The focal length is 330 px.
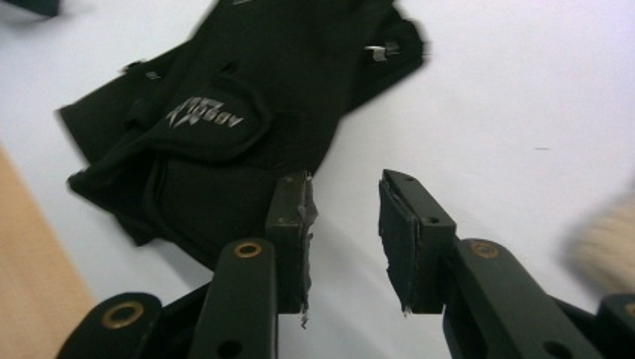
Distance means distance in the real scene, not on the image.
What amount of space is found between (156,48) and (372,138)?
0.148m

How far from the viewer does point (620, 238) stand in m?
0.123

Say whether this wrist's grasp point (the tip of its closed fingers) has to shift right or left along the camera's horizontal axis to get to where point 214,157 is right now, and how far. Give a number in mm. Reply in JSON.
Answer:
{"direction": "left", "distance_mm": 41}

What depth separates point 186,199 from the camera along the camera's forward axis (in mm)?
102

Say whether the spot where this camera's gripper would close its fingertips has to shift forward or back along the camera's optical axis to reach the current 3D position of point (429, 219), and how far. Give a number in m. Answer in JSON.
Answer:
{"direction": "back", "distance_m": 0.039}

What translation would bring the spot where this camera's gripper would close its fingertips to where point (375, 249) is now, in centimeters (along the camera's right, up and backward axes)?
(1.7, -2.2, -3.0)

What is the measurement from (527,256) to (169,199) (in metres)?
0.145

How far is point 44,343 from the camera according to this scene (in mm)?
133

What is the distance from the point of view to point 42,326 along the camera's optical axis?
0.136 m

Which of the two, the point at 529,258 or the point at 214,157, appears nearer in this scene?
the point at 214,157

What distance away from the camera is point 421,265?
7.2 centimetres

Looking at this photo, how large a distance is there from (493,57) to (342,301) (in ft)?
0.529

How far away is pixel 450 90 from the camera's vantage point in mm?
178

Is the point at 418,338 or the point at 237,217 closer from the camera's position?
the point at 237,217

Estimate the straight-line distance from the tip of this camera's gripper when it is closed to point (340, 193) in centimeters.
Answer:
4.3

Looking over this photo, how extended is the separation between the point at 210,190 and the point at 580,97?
19.4cm

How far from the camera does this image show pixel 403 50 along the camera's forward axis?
176mm

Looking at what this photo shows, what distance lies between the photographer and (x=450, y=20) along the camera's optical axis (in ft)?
0.663

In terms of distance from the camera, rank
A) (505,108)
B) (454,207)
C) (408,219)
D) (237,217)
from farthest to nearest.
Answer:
1. (505,108)
2. (454,207)
3. (237,217)
4. (408,219)

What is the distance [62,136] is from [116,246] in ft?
0.252

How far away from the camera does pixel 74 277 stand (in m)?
0.145

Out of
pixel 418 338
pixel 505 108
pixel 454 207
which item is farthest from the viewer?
pixel 505 108

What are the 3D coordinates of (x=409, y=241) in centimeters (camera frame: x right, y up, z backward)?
(2.2, -1.4, -7.5)

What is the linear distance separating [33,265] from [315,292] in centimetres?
12.9

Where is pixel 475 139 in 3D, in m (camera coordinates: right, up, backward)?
(0.081, 0.021, -0.164)

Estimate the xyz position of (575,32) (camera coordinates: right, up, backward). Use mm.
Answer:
(156, 89, -193)

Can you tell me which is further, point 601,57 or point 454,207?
point 601,57
